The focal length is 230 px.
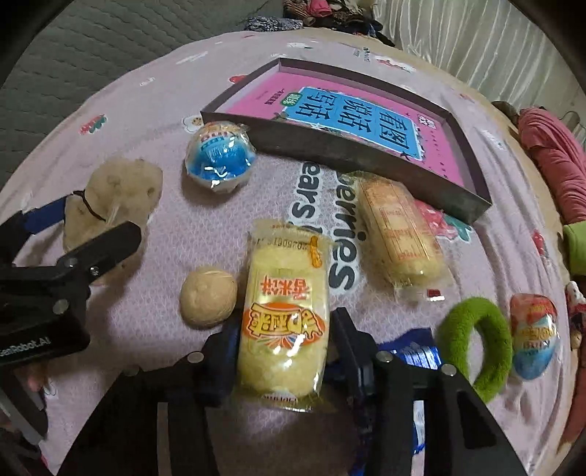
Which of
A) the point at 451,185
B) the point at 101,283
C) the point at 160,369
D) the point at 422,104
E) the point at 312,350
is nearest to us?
the point at 160,369

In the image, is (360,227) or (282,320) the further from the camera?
(360,227)

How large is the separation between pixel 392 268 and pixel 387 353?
0.172 ft

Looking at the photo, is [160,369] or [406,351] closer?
[160,369]

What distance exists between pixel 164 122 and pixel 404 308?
30.5 centimetres

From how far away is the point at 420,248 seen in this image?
0.116 meters

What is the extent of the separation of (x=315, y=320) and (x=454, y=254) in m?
0.139

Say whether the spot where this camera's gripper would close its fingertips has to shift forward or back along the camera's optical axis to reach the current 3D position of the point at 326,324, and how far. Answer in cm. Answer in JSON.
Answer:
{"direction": "back", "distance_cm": 3.1}

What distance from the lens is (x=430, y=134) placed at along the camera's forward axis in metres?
0.243

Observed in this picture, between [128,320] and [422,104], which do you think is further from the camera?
[422,104]

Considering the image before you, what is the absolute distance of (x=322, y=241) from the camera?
12.2cm

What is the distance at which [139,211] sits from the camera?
0.118 metres

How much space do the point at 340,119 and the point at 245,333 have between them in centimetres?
24.6

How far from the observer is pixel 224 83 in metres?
0.261

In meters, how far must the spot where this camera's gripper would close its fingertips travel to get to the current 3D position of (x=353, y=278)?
0.044

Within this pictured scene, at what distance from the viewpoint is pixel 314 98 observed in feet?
0.819

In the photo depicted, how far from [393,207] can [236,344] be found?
0.122 m

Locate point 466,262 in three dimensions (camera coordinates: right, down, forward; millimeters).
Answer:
(149, 6, 149)

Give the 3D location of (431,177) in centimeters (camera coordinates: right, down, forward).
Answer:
(12.3, -6.9, 16.0)

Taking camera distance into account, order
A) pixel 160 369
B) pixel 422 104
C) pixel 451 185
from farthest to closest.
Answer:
pixel 422 104 > pixel 451 185 > pixel 160 369

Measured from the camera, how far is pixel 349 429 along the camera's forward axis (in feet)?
0.292

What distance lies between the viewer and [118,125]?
0.200 metres

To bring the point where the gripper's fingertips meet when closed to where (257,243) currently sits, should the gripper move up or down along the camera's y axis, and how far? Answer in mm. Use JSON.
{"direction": "up", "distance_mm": 43}

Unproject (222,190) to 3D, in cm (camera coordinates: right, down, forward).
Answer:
(-4.7, -4.6, 14.7)

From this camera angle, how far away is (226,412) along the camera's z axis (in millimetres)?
91

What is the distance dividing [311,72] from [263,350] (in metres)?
0.396

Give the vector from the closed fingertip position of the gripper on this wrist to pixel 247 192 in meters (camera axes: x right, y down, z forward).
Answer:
(-0.035, -0.086, 0.036)
